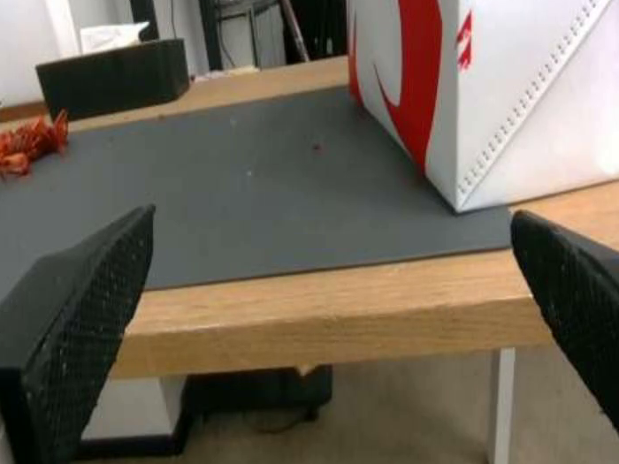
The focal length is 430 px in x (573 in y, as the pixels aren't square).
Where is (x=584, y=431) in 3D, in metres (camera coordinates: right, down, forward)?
(0.671, 0.366, 1.091)

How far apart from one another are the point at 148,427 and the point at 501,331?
117.8 centimetres

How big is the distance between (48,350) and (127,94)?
2.309ft

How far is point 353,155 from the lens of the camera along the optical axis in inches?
14.32

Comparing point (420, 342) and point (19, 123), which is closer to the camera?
point (420, 342)

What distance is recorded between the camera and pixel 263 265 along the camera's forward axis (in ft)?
0.787

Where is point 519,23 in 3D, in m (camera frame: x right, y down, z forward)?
(0.110, -0.082, 0.223)

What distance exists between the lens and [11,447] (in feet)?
0.232

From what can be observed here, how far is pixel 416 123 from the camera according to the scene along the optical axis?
28.9 centimetres

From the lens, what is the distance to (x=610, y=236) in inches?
8.33

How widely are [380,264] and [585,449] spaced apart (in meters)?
1.103

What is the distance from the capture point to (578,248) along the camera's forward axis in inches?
3.79

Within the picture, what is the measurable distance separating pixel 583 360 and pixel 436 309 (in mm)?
89

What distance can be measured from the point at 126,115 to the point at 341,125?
41.6 centimetres

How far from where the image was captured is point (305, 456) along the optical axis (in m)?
1.132

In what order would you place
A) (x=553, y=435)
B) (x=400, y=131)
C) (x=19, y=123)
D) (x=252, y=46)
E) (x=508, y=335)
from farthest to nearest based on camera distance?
(x=252, y=46) → (x=553, y=435) → (x=19, y=123) → (x=400, y=131) → (x=508, y=335)

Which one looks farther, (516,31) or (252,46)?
(252,46)

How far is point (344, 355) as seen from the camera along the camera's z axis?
0.192 m

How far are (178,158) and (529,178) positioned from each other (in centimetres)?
32.6

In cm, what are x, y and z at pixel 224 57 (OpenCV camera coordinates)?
(-30.9, -47.4, 151.7)

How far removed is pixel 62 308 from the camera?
80 mm

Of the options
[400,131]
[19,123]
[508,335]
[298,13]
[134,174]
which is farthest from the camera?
[298,13]

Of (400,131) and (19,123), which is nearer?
(400,131)
